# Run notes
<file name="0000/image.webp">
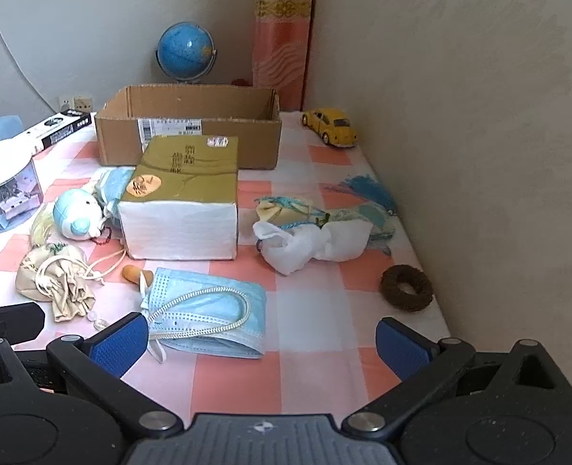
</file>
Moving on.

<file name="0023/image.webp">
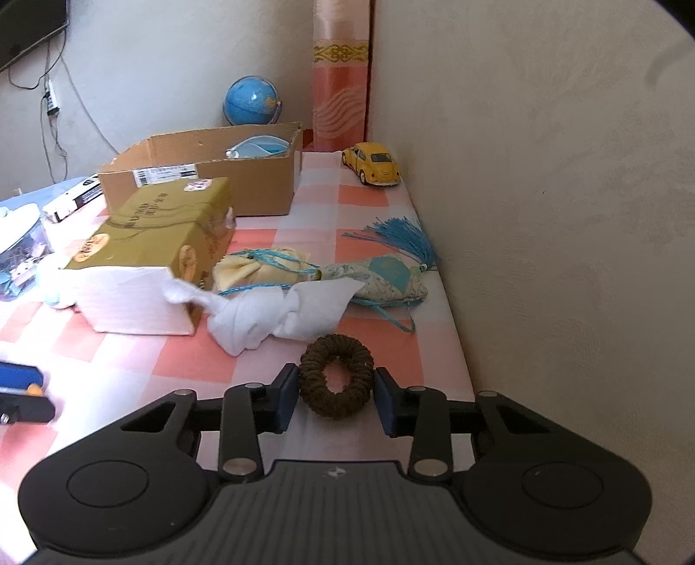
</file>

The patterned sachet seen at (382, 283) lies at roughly 20.7 centimetres from the camera.
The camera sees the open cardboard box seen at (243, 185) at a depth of 28.7 centimetres.
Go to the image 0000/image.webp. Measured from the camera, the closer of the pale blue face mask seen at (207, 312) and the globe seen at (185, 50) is the pale blue face mask.
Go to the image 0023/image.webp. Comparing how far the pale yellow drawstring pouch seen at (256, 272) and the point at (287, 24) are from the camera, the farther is the point at (287, 24).
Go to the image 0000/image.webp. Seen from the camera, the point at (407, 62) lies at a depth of 35.5 centimetres.
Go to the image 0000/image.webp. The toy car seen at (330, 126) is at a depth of 49.5 centimetres.
